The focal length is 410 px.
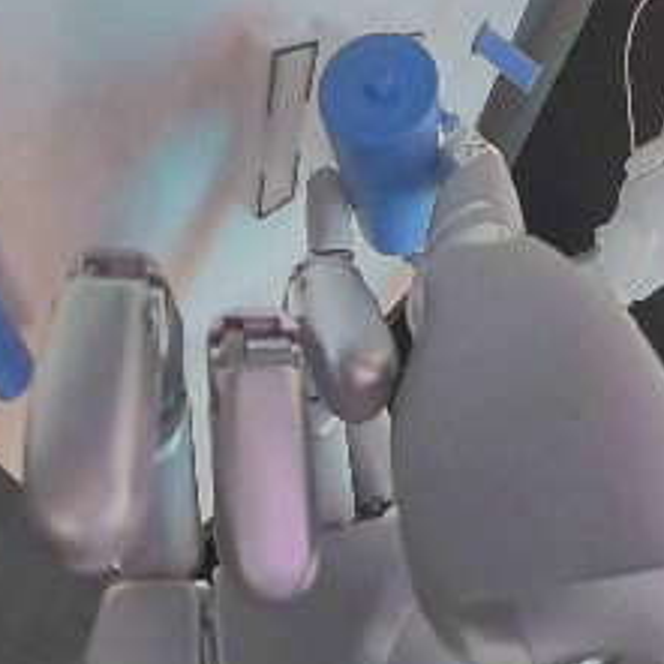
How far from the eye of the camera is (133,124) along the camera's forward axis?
0.312ft

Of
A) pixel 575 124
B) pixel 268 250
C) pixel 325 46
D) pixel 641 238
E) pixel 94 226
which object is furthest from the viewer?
pixel 575 124

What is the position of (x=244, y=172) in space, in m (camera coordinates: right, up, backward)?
(-0.031, 0.043, -0.137)

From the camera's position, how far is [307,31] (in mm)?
121

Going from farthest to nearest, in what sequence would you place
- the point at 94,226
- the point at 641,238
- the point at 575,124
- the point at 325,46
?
the point at 575,124 > the point at 641,238 > the point at 325,46 > the point at 94,226

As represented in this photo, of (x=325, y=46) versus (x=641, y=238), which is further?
(x=641, y=238)

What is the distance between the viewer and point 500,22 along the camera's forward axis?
0.762ft

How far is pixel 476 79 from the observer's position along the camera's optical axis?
263 mm

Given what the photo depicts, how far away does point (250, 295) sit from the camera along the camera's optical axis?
198mm

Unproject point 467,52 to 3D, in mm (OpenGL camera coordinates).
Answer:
(81, 142, -221)

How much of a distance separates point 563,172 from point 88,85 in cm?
83.2

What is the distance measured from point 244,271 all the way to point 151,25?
106 mm

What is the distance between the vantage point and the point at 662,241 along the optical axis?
248 mm

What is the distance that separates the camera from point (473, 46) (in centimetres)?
21.1

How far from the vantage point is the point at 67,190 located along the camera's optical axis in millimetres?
91

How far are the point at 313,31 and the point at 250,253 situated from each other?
0.266ft

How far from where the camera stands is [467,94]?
26.4cm

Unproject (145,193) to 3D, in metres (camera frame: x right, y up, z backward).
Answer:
(-0.056, 0.031, -0.112)

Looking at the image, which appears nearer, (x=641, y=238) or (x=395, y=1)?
(x=395, y=1)

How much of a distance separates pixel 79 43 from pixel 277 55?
0.055 m

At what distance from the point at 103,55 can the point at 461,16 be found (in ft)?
0.616

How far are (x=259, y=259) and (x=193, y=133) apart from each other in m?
0.076

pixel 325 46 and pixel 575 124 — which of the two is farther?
pixel 575 124
